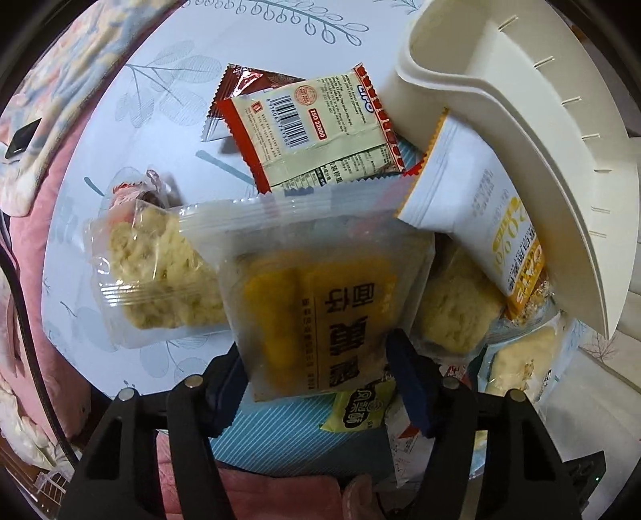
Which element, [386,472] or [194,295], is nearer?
[194,295]

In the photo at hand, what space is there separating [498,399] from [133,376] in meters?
0.24

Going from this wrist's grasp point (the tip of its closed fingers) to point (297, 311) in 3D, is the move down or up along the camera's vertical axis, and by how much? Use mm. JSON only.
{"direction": "up", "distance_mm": 21}

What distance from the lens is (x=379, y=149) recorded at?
4.62 inches

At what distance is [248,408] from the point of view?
0.535 ft

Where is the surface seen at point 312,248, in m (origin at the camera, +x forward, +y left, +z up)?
(0.079, 0.002, 0.007)

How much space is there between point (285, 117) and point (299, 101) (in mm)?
12

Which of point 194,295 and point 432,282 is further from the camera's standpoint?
point 432,282

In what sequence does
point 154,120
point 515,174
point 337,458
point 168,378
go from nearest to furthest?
point 515,174 < point 154,120 < point 168,378 < point 337,458

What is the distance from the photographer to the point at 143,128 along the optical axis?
0.365ft

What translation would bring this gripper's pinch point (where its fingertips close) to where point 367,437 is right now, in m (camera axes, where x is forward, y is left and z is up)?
(0.054, -0.044, -0.117)

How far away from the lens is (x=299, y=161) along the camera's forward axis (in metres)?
0.11

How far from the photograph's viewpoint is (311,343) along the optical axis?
94 mm

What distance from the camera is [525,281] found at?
0.345 feet

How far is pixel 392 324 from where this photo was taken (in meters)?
0.10

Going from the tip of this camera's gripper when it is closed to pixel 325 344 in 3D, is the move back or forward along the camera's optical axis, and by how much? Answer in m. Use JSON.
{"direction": "back", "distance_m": 0.034}

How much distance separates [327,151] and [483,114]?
7.4 cm

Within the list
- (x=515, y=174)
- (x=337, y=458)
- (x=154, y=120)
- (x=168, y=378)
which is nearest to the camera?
(x=515, y=174)

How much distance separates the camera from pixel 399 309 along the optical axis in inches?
3.97

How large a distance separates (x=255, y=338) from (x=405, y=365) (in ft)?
0.19

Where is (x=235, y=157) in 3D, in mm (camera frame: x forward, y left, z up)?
(125, 48, 66)

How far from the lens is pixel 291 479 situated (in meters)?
0.19

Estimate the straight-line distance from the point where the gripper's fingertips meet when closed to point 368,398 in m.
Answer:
0.07

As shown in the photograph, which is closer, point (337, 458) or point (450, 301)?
point (450, 301)

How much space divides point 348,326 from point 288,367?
3.1 centimetres

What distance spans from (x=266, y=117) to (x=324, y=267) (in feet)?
0.25

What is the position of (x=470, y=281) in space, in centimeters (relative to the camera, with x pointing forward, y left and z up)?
(12.3, -8.7, -0.5)
